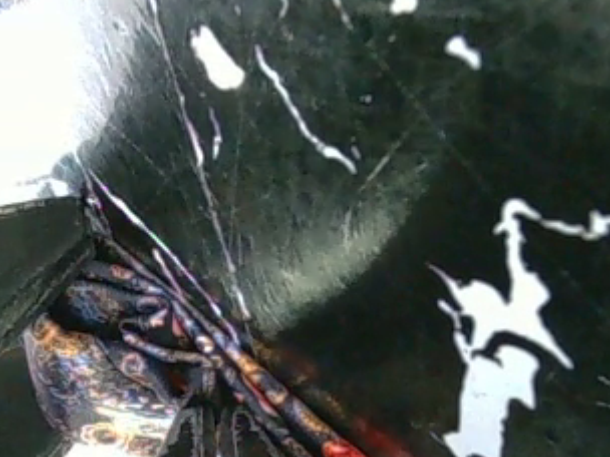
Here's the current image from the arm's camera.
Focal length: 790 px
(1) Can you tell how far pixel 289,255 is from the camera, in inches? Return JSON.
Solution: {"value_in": 3.7}
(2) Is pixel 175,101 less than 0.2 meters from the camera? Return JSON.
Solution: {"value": true}
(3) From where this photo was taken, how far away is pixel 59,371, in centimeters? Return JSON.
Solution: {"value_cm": 14.8}
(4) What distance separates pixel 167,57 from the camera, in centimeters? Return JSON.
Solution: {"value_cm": 8.6}
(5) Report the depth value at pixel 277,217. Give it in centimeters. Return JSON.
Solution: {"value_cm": 9.0}
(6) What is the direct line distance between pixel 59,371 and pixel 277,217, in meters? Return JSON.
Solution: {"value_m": 0.078}
